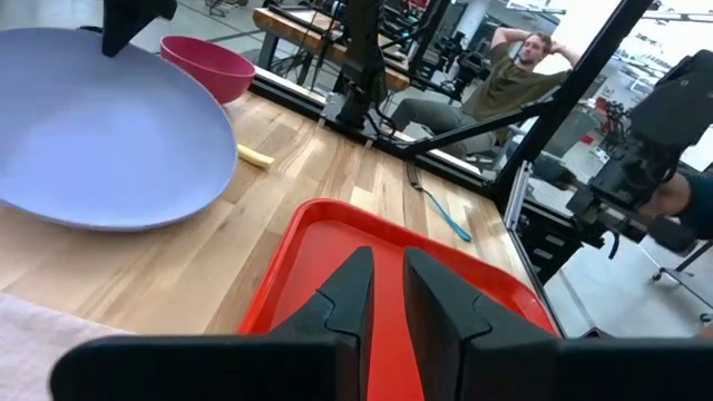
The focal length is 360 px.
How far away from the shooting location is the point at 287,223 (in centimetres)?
44.3

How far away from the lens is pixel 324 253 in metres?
0.422

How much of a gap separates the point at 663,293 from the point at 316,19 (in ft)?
11.695

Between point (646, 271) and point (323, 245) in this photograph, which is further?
point (646, 271)

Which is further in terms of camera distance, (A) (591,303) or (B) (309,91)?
(A) (591,303)

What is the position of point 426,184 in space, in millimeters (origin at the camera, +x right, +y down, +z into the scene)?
(135, -39, 723)

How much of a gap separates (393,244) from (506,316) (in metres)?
0.432

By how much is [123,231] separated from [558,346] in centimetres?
38.1

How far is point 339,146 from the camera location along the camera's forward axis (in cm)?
70.4

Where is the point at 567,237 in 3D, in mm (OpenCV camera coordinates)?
(477, 78, 819)

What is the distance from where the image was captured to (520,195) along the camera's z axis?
29.26 inches

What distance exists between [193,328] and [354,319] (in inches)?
10.56

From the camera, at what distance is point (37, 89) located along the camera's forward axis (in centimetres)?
35.1

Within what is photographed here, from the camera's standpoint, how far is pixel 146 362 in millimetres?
35

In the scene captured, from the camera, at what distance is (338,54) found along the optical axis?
5.221 feet

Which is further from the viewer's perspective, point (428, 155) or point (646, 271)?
point (646, 271)

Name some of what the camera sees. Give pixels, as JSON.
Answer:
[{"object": "seated person", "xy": [507, 77]}]

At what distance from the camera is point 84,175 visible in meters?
0.324
